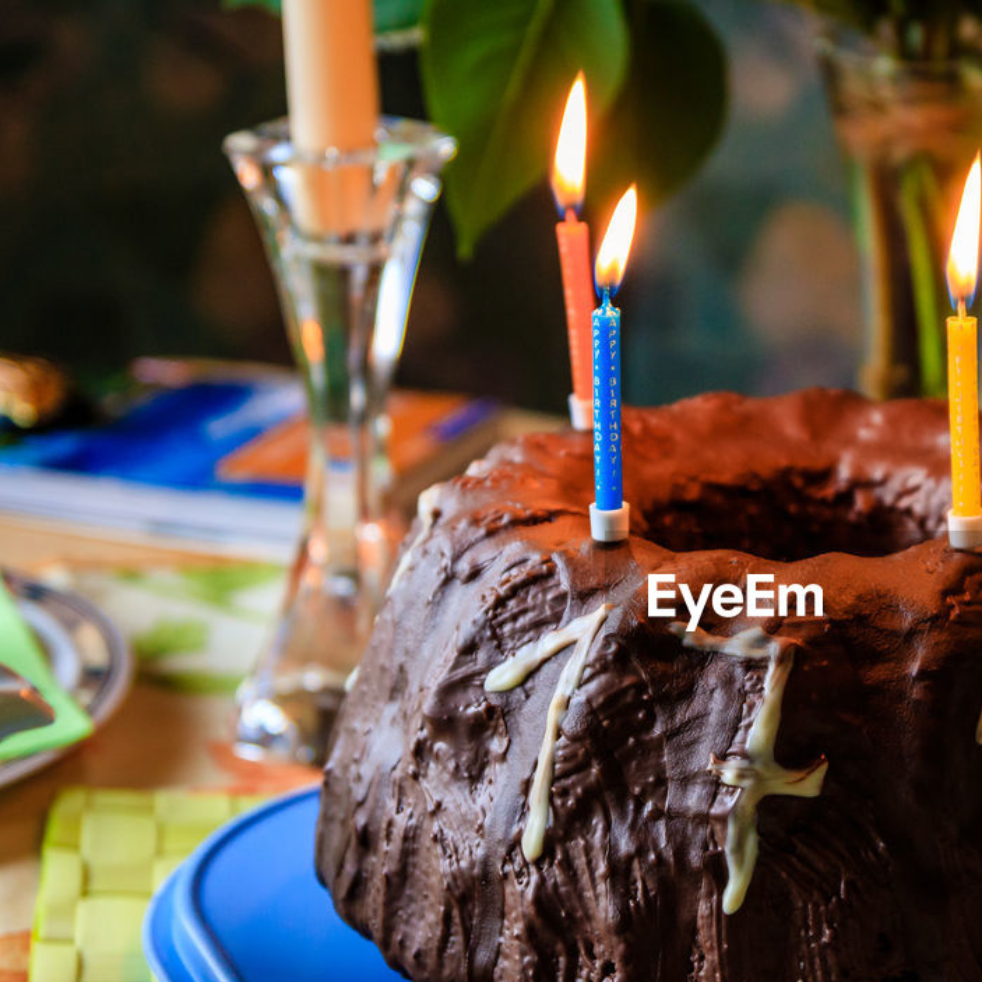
[request] What's the z-distance of the blue striped candle at <606, 408> from the camera? Roughly is fine.
[reply] around 67 cm
[request] how far away is the birthday candle at <963, 376> from the camera in this shot
Roughly is fine.
[reply] around 67 cm
[request] Give me the direct distance from the chocolate bundt cake at <795, 741> to the blue striped candle at <606, 408>. Roughly is fine.
[reply] around 9 cm
